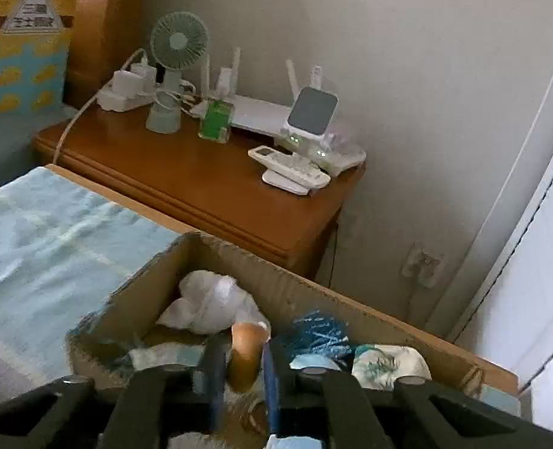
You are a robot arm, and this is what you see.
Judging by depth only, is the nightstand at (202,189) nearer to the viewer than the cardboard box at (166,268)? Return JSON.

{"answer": false}

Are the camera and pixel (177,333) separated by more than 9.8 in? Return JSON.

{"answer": true}

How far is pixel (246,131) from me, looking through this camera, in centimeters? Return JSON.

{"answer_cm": 84.2}

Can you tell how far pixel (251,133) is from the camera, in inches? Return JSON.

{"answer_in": 33.1}

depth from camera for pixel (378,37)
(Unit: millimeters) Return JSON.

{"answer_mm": 792}

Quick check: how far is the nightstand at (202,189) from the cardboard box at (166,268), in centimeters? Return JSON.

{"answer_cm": 34.6}

